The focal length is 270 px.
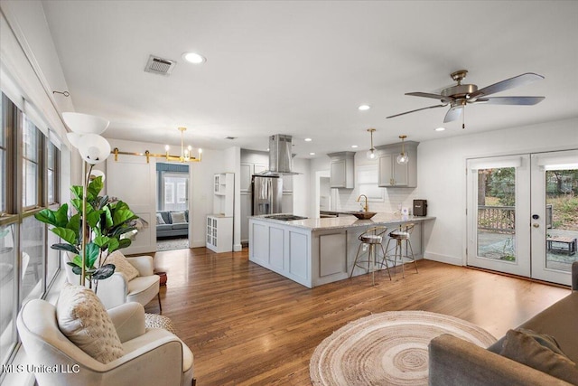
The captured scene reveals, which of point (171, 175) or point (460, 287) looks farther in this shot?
point (171, 175)

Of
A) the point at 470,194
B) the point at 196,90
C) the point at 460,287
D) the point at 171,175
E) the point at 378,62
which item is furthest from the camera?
the point at 171,175

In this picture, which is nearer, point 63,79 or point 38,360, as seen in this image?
point 38,360

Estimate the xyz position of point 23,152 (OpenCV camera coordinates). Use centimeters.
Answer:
(-180, -28, 183)

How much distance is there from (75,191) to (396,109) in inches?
142

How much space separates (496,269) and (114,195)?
768 cm

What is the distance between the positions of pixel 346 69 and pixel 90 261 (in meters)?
2.62

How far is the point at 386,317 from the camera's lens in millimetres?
3020

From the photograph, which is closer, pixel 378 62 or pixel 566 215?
pixel 378 62

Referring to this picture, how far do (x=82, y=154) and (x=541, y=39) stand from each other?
10.8ft

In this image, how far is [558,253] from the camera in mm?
4188

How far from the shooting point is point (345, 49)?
6.88ft

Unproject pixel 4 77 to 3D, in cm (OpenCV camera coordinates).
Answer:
(-130, -53, 123)

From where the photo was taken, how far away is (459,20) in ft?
5.73

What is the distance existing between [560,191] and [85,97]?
6.73 meters

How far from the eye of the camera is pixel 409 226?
4.86m

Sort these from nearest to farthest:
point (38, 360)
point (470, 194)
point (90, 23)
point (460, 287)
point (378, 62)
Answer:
point (38, 360) < point (90, 23) < point (378, 62) < point (460, 287) < point (470, 194)

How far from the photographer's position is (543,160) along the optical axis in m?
4.25

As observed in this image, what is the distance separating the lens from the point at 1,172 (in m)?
1.42

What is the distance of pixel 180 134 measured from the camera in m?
5.14

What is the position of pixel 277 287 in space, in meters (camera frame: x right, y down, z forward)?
(-0.17, 1.40, 4.02)

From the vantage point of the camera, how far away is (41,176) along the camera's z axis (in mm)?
2244

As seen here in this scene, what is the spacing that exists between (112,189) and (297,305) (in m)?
4.83
